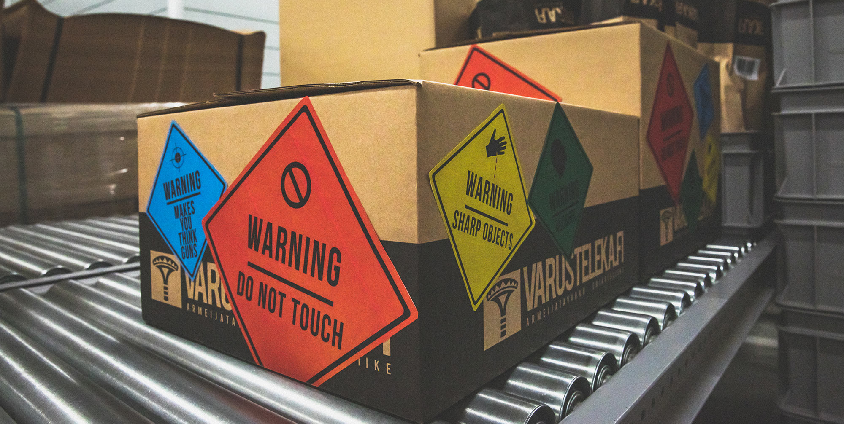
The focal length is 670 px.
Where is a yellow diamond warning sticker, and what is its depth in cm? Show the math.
Position in the image: (482, 202)
Edge pixels: (476, 308), (498, 106)
Size in pixels = sqrt((498 - 476)^2 + (308 - 106)^2) = 203 px
True size: about 17.6 cm
Distance = focal length * true size / size in pixels = 670 * 17.6 / 203 = 58.1 cm
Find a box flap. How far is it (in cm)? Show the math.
Position in the image: (287, 94)
Edge pixels: (140, 114), (421, 81)
Size in pixels = sqrt((421 - 140)^2 + (114 - 81)^2) = 283 px
True size: about 24.7 cm
Distance = focal length * true size / size in pixels = 670 * 24.7 / 283 = 58.5 cm
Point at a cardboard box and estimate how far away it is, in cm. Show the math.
Position in the image: (630, 91)
Edge pixels: (511, 38), (716, 184)
Size in pixels = sqrt((716 - 511)^2 + (184 - 38)^2) = 252 px
True size: about 35.3 cm
Distance = focal length * true size / size in pixels = 670 * 35.3 / 252 = 93.9 cm
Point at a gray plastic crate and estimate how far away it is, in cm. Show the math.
Position in the image: (742, 188)
Edge pixels: (741, 150), (743, 226)
Size in pixels = sqrt((743 - 741)^2 + (226 - 150)^2) = 76 px
True size: about 15.6 cm
Distance = focal length * true size / size in pixels = 670 * 15.6 / 76 = 137.5 cm
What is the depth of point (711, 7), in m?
1.354
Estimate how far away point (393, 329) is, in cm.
53.7
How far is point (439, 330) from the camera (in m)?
0.539
